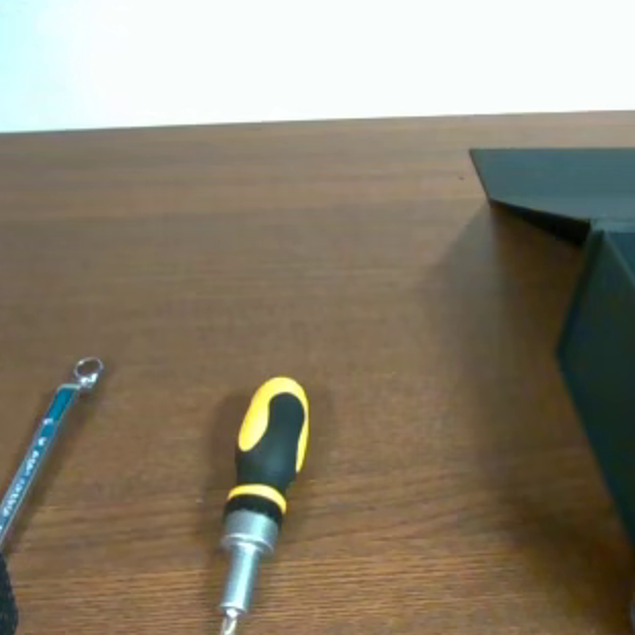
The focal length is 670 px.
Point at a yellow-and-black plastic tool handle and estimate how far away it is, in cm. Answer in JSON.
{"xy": [274, 427], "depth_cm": 28.5}
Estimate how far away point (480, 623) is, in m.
0.25
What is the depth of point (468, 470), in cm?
30.5
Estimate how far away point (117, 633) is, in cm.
24.7
